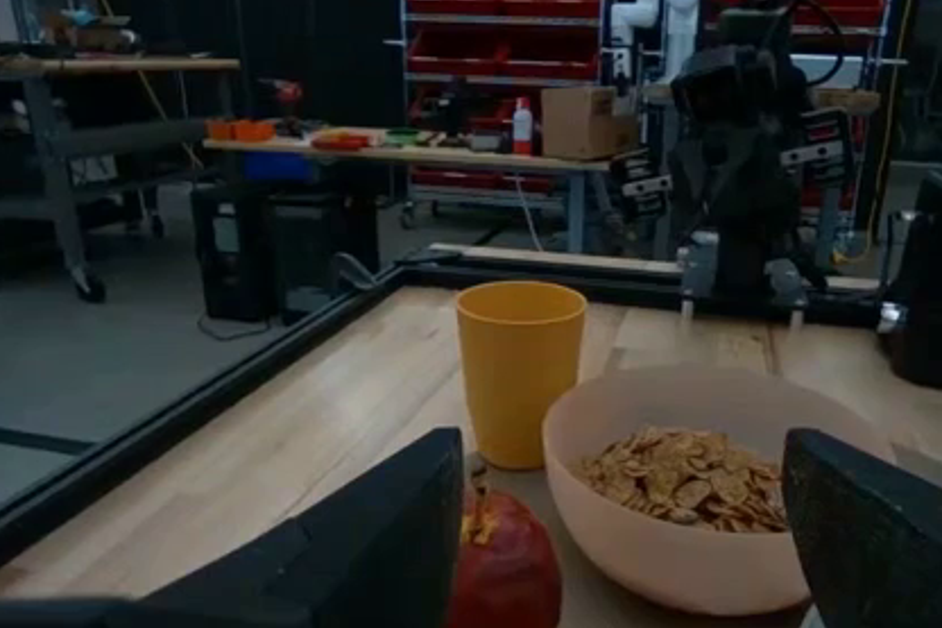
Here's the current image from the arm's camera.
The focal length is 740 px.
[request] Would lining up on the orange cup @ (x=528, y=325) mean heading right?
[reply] No.
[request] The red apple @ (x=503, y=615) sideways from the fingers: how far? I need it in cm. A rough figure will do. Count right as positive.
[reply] -3
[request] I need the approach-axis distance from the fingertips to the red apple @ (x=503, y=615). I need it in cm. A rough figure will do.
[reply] 10
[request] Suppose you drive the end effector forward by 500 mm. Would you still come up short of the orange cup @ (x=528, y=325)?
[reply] No.
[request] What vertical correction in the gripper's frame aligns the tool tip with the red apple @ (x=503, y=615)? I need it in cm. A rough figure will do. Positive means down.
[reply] 12
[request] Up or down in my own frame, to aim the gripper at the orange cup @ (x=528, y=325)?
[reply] down
